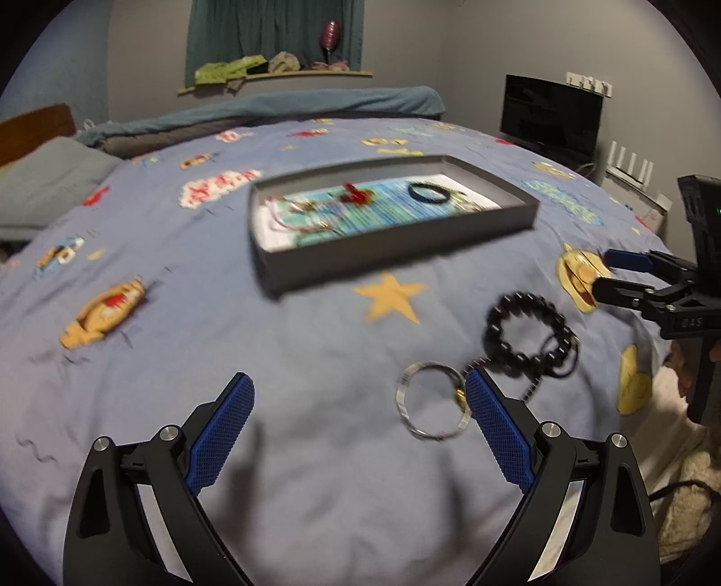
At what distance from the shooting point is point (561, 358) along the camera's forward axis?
174mm

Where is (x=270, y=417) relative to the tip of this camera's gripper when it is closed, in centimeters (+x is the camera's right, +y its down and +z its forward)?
(-4.7, 2.8, 0.1)

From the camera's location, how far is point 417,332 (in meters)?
0.181

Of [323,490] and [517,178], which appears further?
[517,178]

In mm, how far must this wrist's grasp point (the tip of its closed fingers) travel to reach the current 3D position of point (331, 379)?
29

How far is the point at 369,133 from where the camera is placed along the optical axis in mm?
719

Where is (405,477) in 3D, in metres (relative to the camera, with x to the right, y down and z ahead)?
(0.024, 0.097, 0.126)

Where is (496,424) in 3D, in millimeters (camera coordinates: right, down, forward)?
(46, 43, 79)

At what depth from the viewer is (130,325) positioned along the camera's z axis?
15.8 centimetres

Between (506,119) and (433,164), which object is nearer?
(433,164)

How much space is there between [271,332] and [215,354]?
0.131 ft

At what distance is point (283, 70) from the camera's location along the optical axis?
1.668 m

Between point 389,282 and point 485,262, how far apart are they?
0.093m

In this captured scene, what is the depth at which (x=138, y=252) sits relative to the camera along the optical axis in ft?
0.799

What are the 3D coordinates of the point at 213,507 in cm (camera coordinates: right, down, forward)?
(-7.3, 10.4, 9.3)

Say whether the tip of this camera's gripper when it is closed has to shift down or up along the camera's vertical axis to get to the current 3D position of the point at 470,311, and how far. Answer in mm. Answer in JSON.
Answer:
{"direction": "up", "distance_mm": 25}

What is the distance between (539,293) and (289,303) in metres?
0.212

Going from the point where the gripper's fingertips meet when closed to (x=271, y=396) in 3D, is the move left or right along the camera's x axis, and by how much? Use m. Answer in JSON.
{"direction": "left", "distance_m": 0.048}

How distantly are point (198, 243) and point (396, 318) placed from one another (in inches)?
8.58

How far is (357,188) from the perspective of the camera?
0.320 metres

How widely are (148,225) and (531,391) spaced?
0.462 meters

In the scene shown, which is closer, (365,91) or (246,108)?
(246,108)

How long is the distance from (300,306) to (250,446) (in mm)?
100

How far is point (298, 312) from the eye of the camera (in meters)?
0.184

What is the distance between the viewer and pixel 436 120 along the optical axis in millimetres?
1184

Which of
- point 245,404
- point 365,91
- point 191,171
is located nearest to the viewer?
point 245,404

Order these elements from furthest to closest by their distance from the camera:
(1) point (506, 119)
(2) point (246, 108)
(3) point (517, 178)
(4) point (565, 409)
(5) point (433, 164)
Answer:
(1) point (506, 119) > (2) point (246, 108) > (3) point (517, 178) > (5) point (433, 164) > (4) point (565, 409)
